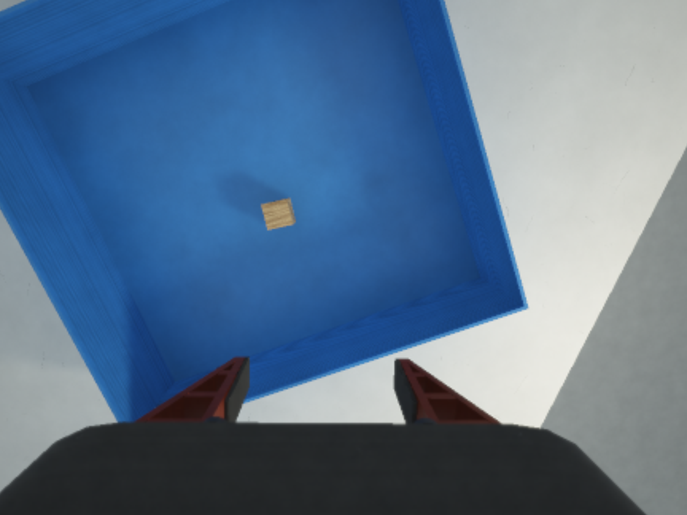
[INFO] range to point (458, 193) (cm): 28.9
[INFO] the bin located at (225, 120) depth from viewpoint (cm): 27.9
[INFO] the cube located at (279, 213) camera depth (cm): 27.6
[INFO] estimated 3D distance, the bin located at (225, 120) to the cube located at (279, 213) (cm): 9.4
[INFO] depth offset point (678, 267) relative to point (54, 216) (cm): 99.5
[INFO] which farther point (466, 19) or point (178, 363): point (178, 363)
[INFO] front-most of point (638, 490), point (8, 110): point (8, 110)
